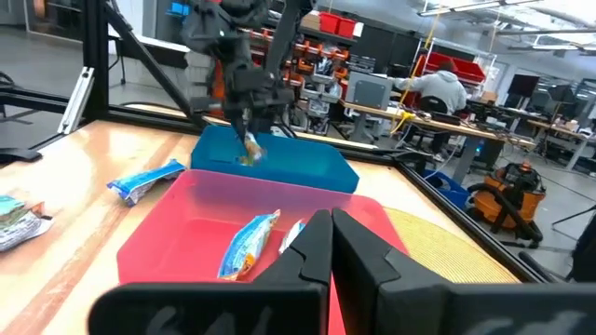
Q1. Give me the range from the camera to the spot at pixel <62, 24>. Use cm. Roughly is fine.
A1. 397cm

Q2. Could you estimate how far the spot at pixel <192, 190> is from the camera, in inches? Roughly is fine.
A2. 15in

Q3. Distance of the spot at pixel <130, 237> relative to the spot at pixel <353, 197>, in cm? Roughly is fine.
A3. 26cm

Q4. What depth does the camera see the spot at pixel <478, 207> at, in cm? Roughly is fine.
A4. 262cm

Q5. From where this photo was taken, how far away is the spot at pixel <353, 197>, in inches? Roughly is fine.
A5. 16in

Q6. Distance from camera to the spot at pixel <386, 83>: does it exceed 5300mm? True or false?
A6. false

